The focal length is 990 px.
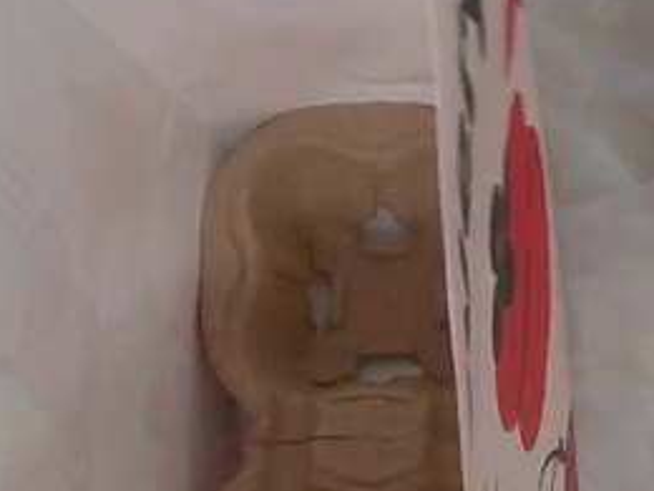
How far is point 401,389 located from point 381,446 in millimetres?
18

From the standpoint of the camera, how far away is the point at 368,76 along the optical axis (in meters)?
0.29

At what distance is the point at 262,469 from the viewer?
0.29 meters

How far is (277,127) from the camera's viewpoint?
1.020ft

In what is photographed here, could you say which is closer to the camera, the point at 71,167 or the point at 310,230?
the point at 71,167

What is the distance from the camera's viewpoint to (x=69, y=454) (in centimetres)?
23.6

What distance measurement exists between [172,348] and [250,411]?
32 mm

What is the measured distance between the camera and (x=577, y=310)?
34.0 centimetres

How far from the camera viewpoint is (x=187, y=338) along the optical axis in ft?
0.96

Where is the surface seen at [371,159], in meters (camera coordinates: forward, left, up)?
(0.305, -0.014, 0.026)

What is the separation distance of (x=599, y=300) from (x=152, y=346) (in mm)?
156

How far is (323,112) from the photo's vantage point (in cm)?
30.9

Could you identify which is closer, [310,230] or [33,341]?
[33,341]

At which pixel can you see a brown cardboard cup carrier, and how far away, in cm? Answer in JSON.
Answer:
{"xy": [333, 373], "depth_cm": 30.9}

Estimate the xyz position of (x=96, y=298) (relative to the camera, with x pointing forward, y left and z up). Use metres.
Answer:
(0.255, 0.056, -0.013)

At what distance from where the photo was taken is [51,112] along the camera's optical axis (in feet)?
0.80

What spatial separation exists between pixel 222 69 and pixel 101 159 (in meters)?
0.05

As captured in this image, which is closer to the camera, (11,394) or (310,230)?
(11,394)
